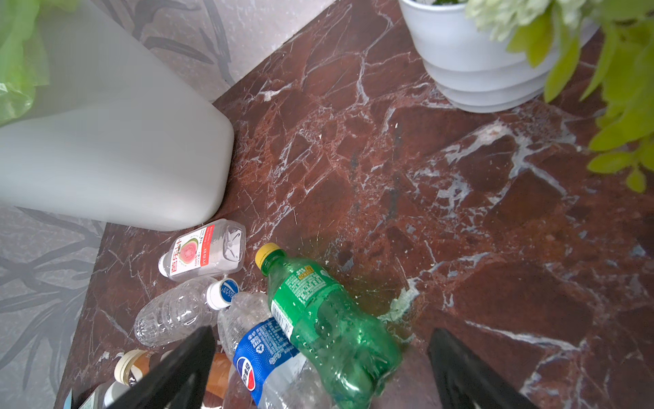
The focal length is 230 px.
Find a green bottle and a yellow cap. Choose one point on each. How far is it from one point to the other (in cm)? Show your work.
Green bottle: at (343, 339), depth ≈ 16.7 cm
Yellow cap: at (269, 247), depth ≈ 24.8 cm
Difference across the image ≈ 8.6 cm
Depth difference = 24.8 - 16.7 = 8.1 cm
Straight-line distance = √(difference across the image² + depth difference²) = √(8.6² + 8.1²) = 11.8 cm
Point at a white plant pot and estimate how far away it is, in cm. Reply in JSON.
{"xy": [487, 80], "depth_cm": 16.0}
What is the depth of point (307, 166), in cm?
30.9
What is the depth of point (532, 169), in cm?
17.7
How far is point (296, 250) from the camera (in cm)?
27.9
